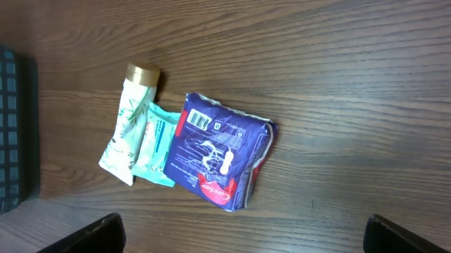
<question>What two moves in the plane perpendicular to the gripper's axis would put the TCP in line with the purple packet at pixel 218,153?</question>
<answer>32 millimetres left, then 80 millimetres down</answer>
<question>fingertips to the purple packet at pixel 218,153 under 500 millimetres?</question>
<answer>Yes</answer>
